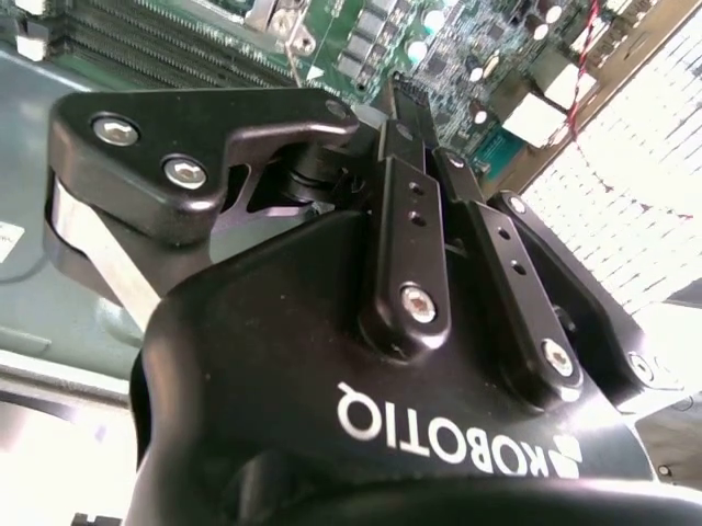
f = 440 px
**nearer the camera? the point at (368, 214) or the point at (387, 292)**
point at (387, 292)

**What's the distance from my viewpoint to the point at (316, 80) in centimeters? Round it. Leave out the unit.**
21

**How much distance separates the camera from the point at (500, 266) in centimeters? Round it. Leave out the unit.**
8

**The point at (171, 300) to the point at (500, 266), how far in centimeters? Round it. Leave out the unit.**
6

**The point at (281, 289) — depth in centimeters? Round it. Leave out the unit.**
6

